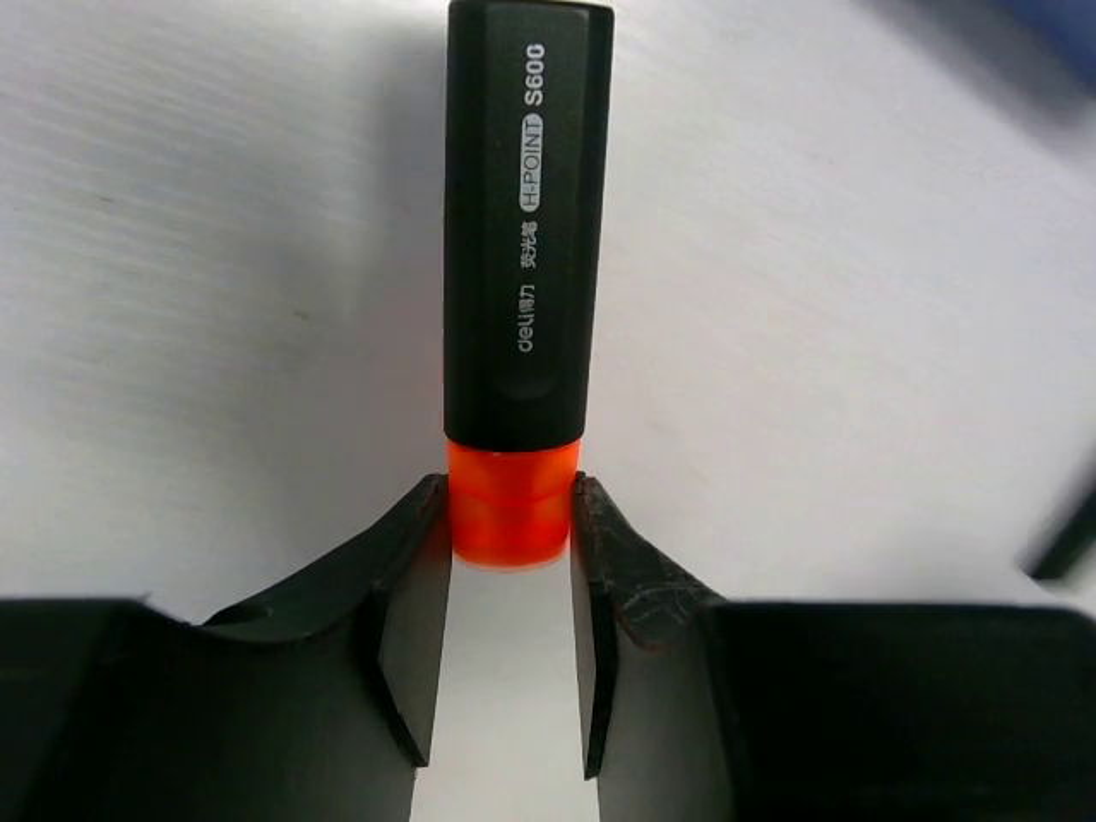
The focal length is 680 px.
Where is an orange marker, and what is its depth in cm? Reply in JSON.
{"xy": [526, 110], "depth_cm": 9.8}
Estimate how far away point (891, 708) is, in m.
0.031
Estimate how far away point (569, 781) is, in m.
0.292
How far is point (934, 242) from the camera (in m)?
0.200
